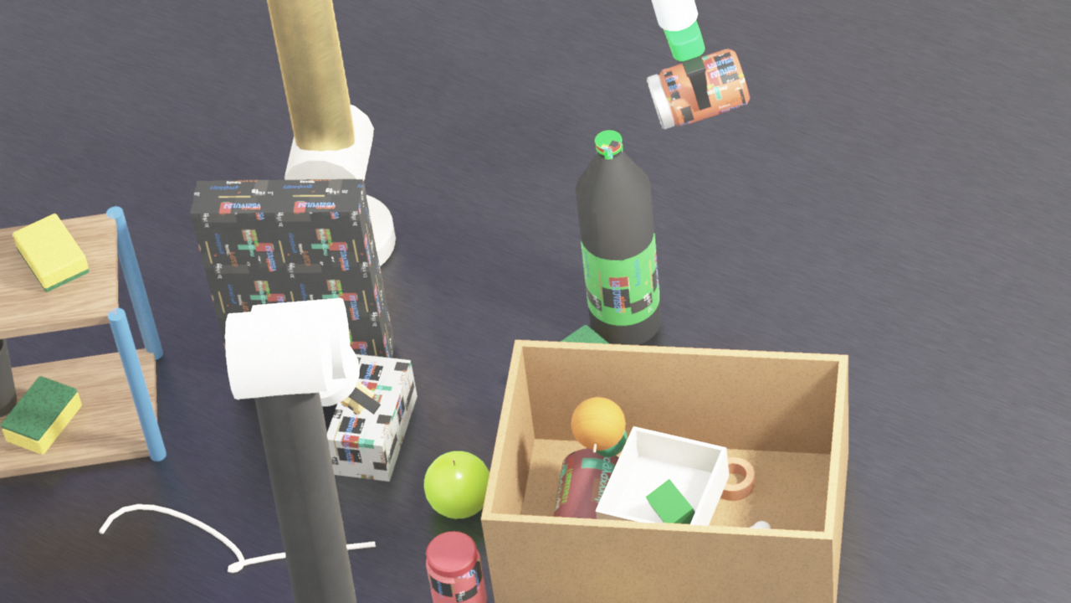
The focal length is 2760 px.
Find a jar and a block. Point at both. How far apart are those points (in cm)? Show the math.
Jar: pixel (682, 95), depth ≈ 322.6 cm
Block: pixel (670, 504), depth ≈ 304.0 cm
Gap across the image ≈ 46.5 cm
Depth gap = 322.6 − 304.0 = 18.6 cm
Total distance = √(gap across the image² + depth gap²) = √(46.5² + 18.6²) = 50.1 cm
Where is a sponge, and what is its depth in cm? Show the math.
Position in the image: (41, 414)
Edge pixels: (17, 444), (64, 384)
Span in pixels = √((64 − 17)² + (444 − 384)²) = 76 px
Actual span ≈ 9.3 cm
Depth = focal length × actual span ÷ span in pixels = 2760 × 9.3 ÷ 76 = 337.7 cm
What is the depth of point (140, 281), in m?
3.325
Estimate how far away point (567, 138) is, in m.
3.623
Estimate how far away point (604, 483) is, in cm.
313.1
